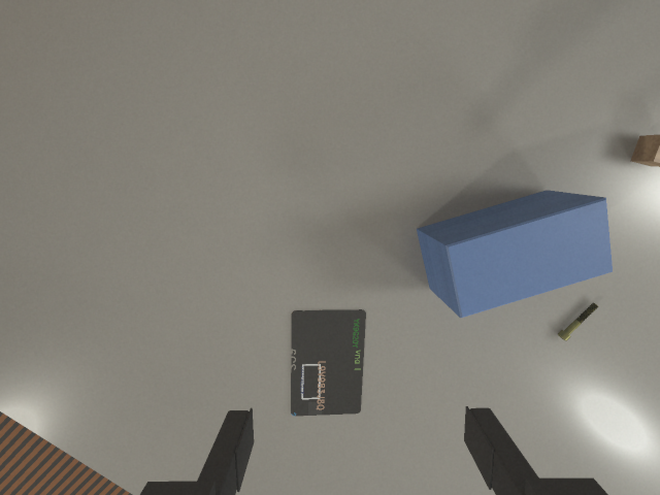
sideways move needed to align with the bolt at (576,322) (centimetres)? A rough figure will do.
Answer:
18 cm to the right.
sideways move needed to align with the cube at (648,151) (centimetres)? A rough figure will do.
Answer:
20 cm to the right.
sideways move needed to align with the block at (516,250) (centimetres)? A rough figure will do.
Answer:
10 cm to the right.
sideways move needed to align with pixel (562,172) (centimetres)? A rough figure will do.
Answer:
15 cm to the right.
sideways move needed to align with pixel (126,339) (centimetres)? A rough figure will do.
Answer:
15 cm to the left.
